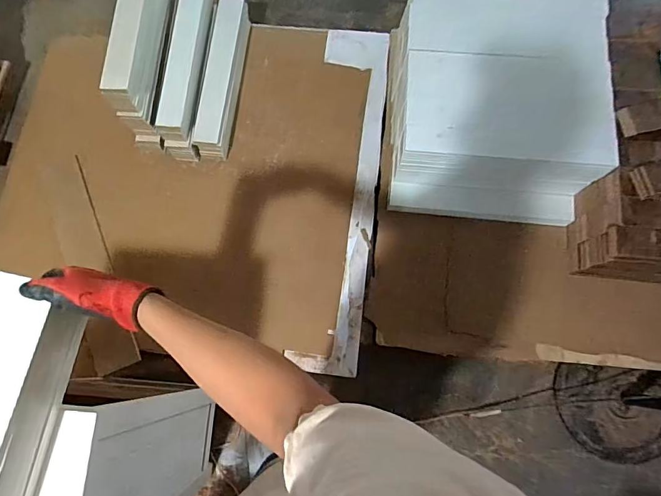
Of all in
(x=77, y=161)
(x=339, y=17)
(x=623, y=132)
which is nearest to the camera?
(x=623, y=132)

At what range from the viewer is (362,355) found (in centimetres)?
133.8

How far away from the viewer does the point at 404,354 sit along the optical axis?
1.357 m

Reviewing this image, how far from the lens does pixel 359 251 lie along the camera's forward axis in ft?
4.491

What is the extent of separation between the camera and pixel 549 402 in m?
1.411

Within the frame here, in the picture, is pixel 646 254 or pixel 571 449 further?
pixel 571 449

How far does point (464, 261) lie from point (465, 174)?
0.948 feet

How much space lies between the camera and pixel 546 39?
123.7 cm

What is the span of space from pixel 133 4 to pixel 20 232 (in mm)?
827

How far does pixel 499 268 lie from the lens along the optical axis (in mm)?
1430

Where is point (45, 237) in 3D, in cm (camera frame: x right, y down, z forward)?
(-96.7, -3.4, 134.5)

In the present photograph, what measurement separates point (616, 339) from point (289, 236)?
3.648ft

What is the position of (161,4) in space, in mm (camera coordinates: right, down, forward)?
(-525, -749, 1284)

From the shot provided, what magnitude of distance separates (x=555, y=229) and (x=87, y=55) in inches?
63.28

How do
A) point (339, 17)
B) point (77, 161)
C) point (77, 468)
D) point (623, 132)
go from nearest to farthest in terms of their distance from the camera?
point (77, 468), point (623, 132), point (77, 161), point (339, 17)

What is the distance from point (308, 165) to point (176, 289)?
0.598m

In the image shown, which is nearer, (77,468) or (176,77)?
(77,468)

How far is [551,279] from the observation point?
5.168 ft

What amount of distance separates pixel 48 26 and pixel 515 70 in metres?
1.727

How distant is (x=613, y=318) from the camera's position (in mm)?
1446

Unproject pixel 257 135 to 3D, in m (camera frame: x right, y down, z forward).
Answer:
(-0.257, -0.386, 1.450)

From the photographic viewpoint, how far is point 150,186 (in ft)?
4.470

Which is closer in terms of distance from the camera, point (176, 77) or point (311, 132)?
point (176, 77)
